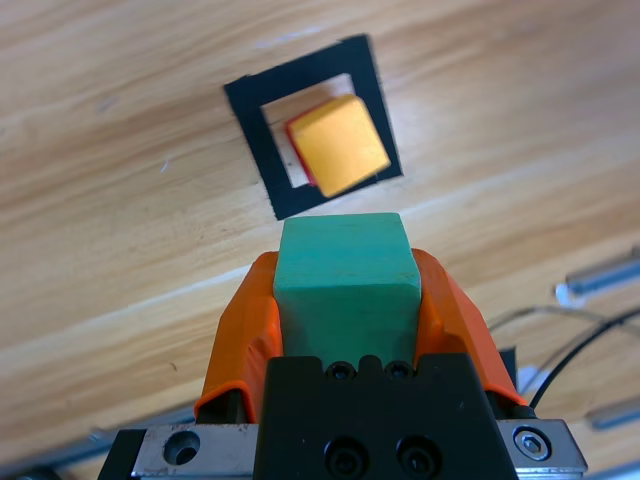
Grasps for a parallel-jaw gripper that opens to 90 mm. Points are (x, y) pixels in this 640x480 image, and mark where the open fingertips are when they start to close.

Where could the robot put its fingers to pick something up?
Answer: [[287, 164], [380, 114]]

